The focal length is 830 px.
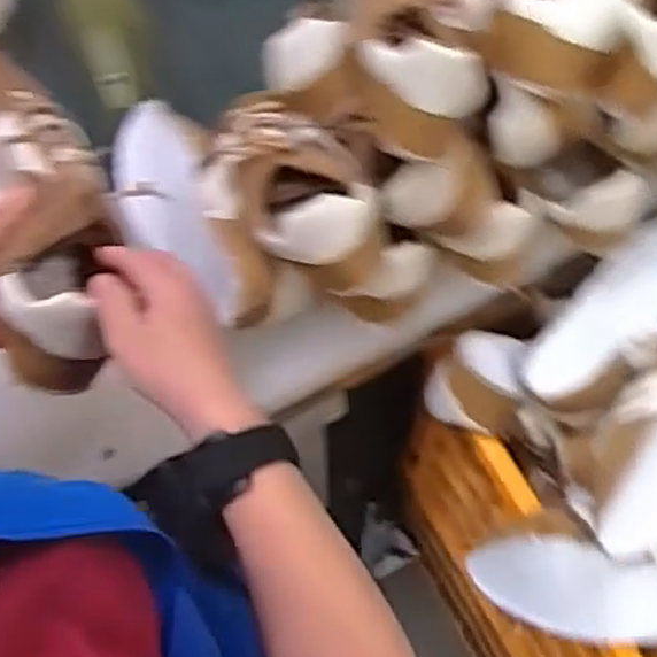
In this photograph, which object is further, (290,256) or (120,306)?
(290,256)

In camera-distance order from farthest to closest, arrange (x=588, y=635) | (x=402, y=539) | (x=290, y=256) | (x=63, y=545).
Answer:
(x=402, y=539) > (x=588, y=635) > (x=290, y=256) > (x=63, y=545)

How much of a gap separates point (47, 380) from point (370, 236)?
232mm

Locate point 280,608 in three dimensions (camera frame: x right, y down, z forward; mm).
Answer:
(-21, 126, 376)

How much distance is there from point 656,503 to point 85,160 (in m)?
0.47

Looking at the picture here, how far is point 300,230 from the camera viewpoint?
576 mm

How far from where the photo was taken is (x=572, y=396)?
719mm

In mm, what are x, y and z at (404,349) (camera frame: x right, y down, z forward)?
(67, 19, 718)

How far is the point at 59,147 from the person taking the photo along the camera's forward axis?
0.53 m

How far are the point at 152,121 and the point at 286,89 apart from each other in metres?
0.13

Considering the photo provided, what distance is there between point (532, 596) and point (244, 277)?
354 mm

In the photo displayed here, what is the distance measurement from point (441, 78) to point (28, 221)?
0.27m

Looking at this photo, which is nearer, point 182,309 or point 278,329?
point 182,309

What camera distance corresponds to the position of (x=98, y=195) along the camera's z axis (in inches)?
20.78

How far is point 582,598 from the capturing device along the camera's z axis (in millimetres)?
652

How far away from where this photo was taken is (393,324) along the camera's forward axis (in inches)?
26.78

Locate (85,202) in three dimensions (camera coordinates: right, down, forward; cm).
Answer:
(-14.7, -7.6, 51.8)

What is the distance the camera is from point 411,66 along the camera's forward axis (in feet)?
1.75

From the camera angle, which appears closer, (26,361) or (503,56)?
(26,361)

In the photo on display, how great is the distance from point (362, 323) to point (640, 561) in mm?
286

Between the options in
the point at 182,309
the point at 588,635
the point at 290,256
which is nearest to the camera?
the point at 182,309

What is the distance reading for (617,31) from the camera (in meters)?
0.56

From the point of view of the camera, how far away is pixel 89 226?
1.729 feet
